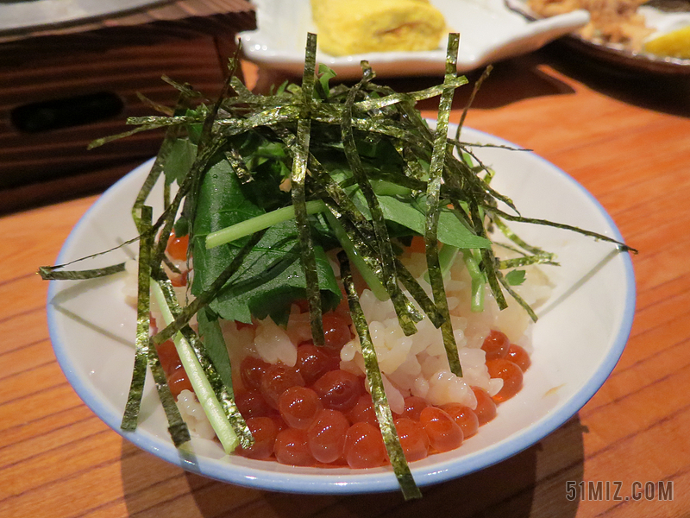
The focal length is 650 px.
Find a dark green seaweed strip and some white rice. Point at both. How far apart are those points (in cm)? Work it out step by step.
Dark green seaweed strip: at (435, 207), depth ≈ 12.7 cm
White rice: at (390, 343), depth ≈ 12.6 cm
Difference across the image ≈ 2.8 cm
Depth difference = 12.7 − 12.6 = 0.1 cm
Distance = √(difference across the image² + depth difference²) = √(2.8² + 0.1²) = 2.8 cm
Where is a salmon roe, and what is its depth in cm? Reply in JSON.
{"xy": [346, 408], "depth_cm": 12.7}
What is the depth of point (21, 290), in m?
0.186
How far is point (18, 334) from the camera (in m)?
0.173
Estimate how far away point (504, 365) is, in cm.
13.6
